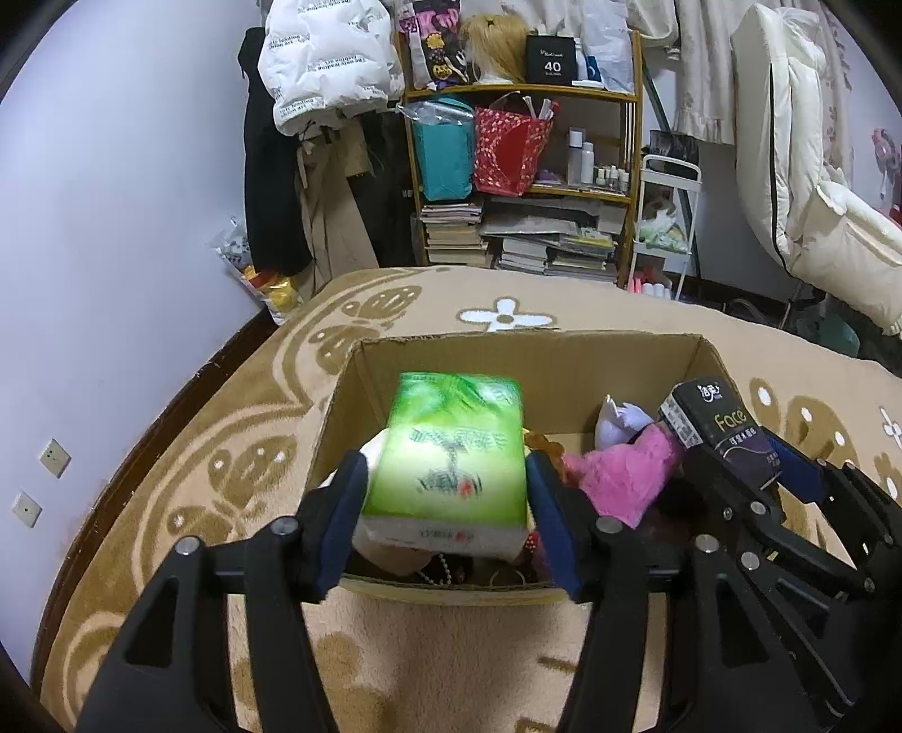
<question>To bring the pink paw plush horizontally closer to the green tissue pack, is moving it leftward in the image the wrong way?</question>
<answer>no</answer>
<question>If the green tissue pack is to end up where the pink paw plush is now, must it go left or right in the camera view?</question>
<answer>right</answer>
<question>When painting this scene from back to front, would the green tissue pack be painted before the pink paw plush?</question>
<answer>no</answer>
